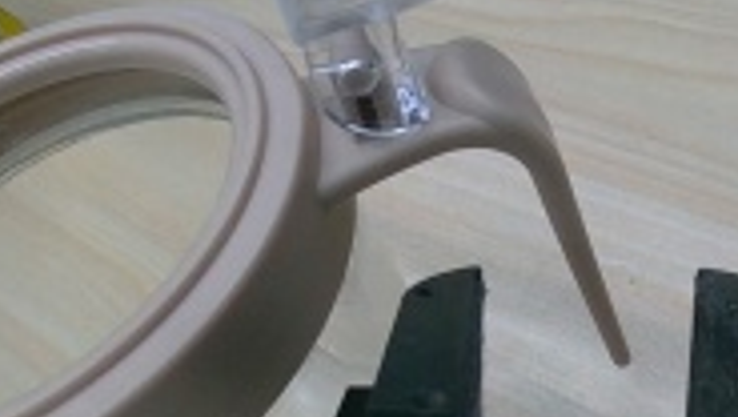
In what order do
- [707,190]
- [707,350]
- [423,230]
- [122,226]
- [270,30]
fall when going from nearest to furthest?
[707,350] → [707,190] → [423,230] → [122,226] → [270,30]

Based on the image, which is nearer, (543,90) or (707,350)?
(707,350)

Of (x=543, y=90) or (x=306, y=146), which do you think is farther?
(x=543, y=90)

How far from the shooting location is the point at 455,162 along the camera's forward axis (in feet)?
0.75

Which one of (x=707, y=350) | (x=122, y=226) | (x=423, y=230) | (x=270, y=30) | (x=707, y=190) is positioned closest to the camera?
(x=707, y=350)

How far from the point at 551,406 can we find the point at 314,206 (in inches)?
3.61

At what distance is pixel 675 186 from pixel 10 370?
17.2 centimetres

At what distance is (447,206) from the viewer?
0.721ft

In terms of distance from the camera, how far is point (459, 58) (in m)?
0.11

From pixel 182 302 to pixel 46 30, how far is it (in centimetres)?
6.4

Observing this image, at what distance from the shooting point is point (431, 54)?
0.360ft

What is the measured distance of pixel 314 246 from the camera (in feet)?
0.33

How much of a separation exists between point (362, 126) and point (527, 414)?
0.09 metres

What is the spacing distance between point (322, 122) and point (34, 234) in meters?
0.18

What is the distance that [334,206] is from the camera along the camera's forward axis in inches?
4.11

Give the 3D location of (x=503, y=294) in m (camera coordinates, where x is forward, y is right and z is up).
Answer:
(0.195, 0.031, -0.020)

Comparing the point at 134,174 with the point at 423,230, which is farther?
the point at 134,174

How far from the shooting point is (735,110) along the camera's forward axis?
0.680 feet

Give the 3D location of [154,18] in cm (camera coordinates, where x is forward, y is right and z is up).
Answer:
(13.0, -2.9, 2.6)

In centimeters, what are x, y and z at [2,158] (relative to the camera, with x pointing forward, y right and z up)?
(14.5, -5.5, 0.7)

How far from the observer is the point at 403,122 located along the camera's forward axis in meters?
0.10

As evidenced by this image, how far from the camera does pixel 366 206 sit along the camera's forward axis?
0.23 metres

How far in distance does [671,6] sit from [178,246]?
0.15 metres
